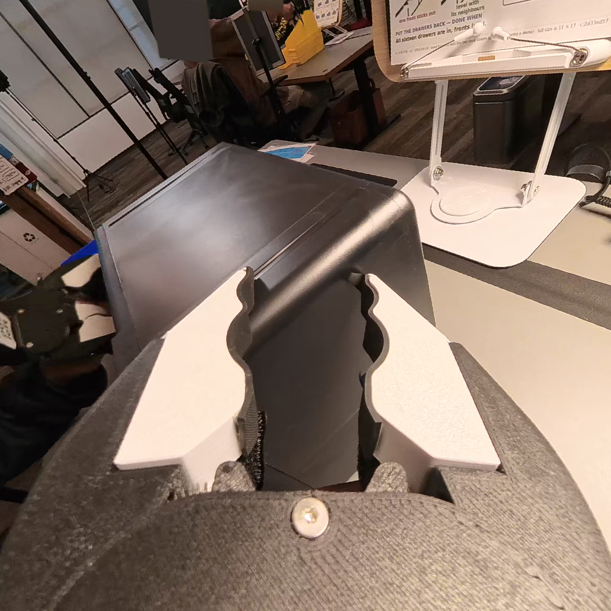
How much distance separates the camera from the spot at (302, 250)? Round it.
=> Depth: 15 cm.
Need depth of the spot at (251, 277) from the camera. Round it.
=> It's about 13 cm away.
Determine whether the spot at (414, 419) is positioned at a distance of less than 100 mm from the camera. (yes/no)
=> Yes
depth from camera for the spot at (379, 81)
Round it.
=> About 340 cm from the camera.
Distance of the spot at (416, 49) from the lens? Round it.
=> Estimated at 37 cm.
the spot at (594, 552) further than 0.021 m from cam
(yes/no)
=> Yes
